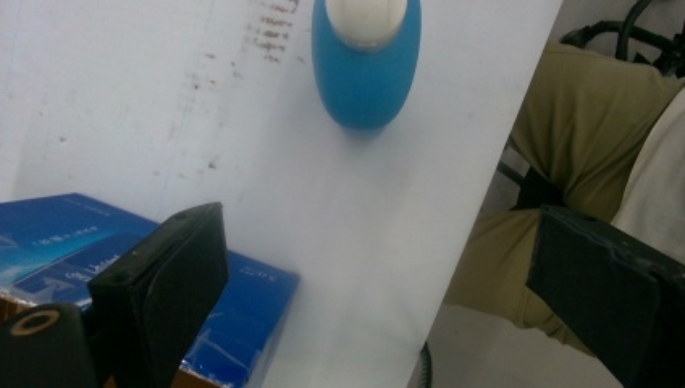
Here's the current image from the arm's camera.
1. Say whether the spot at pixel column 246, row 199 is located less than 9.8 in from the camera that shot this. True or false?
False
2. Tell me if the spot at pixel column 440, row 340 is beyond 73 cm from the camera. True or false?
True
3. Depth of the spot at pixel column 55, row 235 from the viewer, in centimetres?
26.2 cm
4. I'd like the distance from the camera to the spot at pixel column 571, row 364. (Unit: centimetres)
101.5 cm
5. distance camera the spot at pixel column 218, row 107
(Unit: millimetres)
335 mm
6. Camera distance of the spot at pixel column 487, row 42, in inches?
12.3 in
